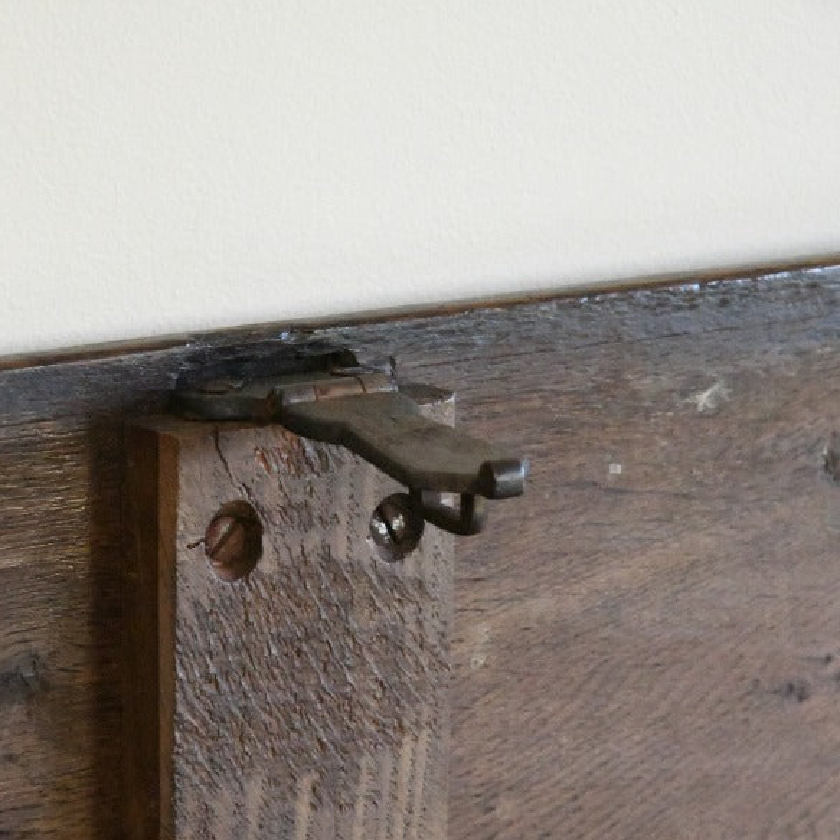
the weathered wood block at (277, 745) / the surface at (309, 235) distance (m): 0.12
range to the weathered wood block at (277, 745) (m): 0.73
the surface at (651, 105) distance to camera (m): 0.78
the metal latch z-depth (m): 0.67
camera-to-surface at (539, 46) distance (m): 0.75
measured depth of the surface at (309, 235) (m): 0.73
